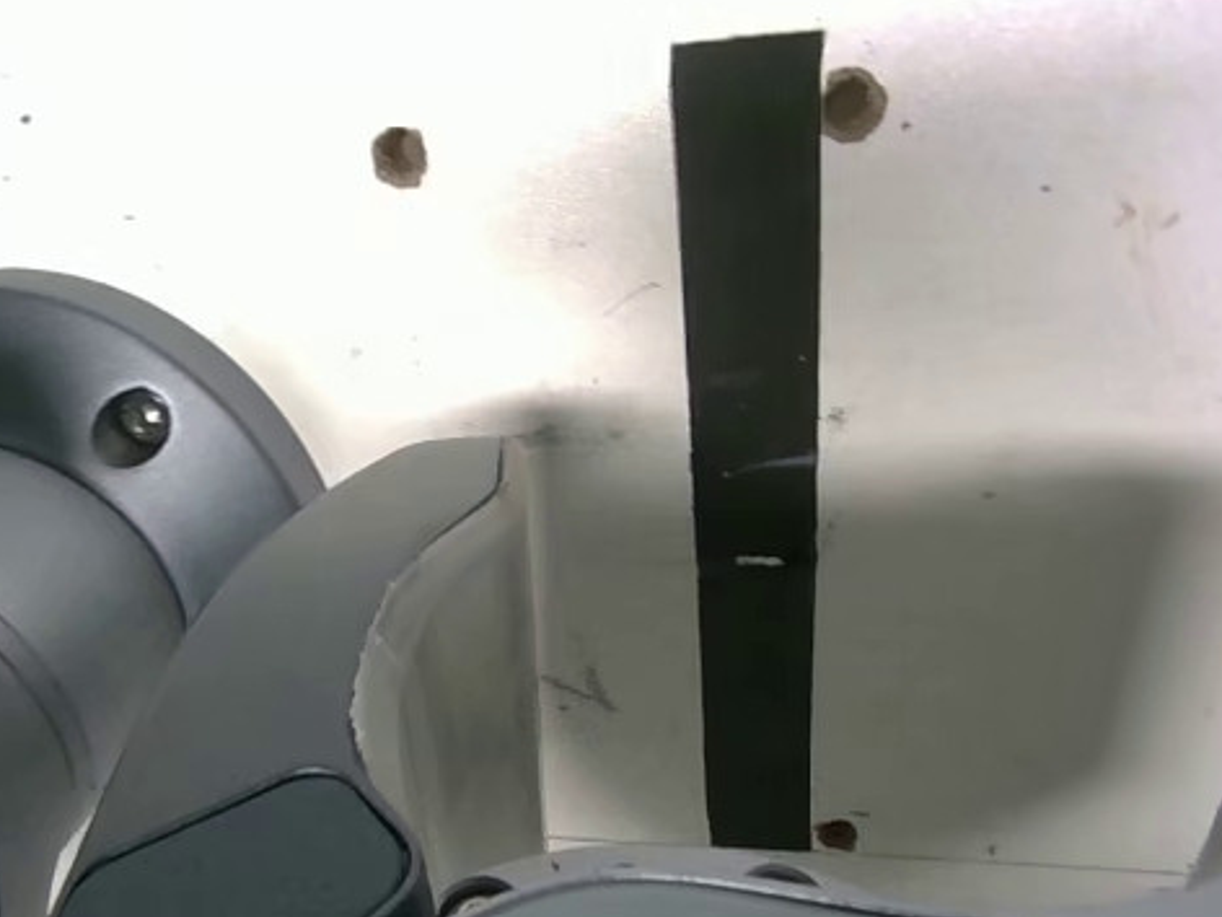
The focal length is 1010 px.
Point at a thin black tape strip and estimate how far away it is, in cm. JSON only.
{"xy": [741, 94], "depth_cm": 13.8}
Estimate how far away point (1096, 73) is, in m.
0.129
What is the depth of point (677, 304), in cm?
15.4
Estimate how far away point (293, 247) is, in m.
0.160
